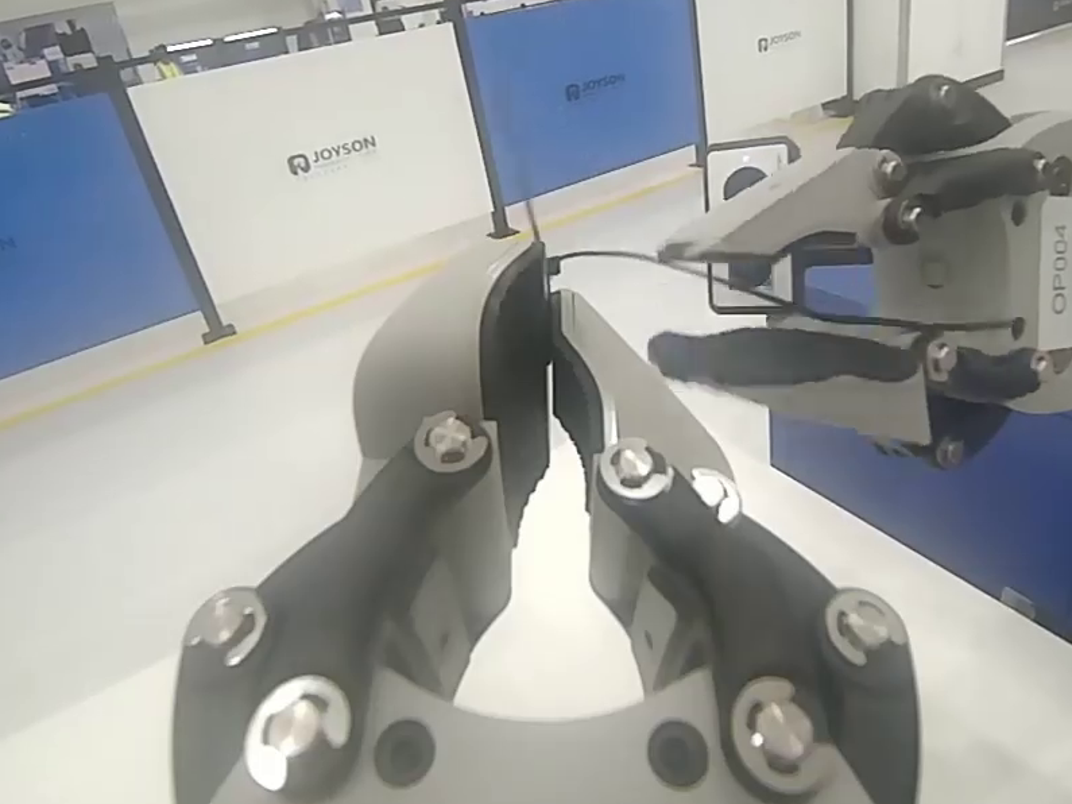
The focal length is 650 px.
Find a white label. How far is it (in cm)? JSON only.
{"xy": [1065, 215], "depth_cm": 18.4}
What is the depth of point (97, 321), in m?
2.599
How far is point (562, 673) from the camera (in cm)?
44.2
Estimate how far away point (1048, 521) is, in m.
0.448
